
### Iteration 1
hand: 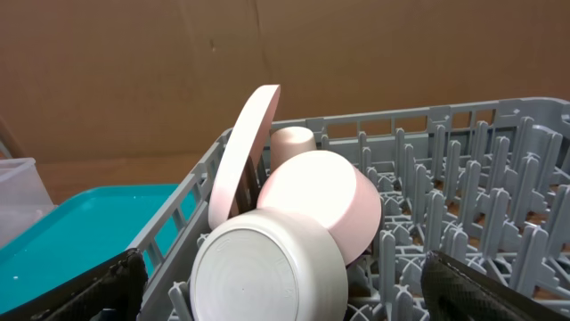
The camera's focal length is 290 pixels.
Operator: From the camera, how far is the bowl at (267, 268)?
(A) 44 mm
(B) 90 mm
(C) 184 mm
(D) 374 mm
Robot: C
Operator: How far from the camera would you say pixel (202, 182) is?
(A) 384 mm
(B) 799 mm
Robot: A
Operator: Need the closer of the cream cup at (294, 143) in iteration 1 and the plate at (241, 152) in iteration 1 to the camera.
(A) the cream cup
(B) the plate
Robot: B

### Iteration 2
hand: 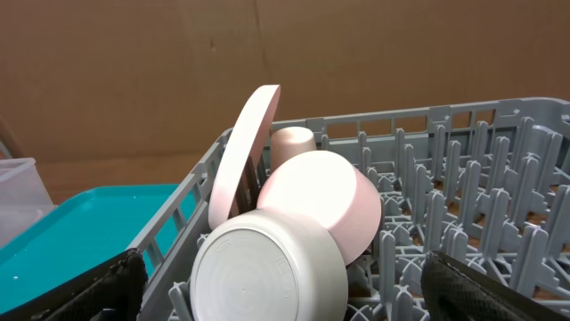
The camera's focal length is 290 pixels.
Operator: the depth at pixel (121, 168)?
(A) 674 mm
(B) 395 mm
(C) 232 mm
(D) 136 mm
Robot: A
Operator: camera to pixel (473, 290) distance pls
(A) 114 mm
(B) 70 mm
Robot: B
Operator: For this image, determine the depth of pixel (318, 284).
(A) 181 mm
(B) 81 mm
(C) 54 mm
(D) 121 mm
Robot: A
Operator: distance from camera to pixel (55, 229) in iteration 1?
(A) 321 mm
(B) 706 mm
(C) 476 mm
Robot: C
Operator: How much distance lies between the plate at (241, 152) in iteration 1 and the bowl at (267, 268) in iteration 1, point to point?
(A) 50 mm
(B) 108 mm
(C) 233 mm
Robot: B
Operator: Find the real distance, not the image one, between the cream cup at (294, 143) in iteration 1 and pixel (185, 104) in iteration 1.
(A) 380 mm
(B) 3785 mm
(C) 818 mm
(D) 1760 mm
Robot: A
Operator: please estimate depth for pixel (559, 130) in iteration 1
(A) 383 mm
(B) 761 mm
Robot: A
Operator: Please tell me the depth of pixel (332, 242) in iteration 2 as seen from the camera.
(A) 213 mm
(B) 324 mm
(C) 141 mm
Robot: A
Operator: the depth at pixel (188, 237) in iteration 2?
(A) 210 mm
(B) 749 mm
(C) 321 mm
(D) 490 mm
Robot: C
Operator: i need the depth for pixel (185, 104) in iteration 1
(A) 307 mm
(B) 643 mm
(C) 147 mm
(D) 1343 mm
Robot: B
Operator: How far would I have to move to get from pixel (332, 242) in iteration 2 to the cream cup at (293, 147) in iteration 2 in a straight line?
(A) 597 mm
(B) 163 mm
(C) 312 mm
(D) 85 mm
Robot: B
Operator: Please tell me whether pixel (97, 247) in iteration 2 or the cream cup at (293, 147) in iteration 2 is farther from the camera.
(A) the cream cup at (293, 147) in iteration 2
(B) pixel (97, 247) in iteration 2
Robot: B
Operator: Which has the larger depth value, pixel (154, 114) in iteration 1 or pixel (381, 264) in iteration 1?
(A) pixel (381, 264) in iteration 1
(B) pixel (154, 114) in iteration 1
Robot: B
